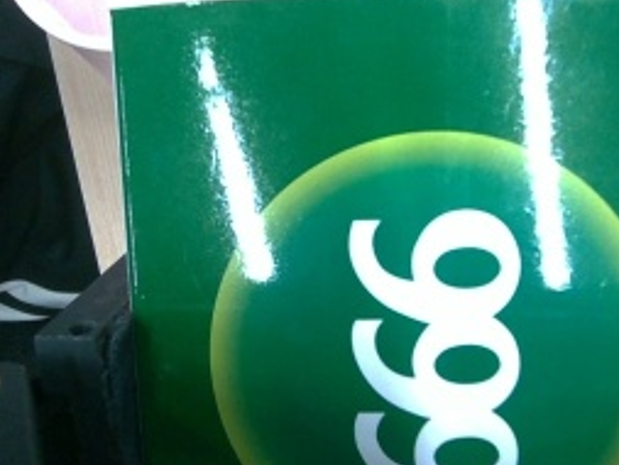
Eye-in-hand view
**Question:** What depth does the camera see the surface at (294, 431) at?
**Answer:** around 7.1 centimeters

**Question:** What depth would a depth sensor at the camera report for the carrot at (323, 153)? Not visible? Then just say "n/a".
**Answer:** n/a

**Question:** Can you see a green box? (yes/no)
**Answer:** yes

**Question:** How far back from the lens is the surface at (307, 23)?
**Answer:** around 6.2 centimeters

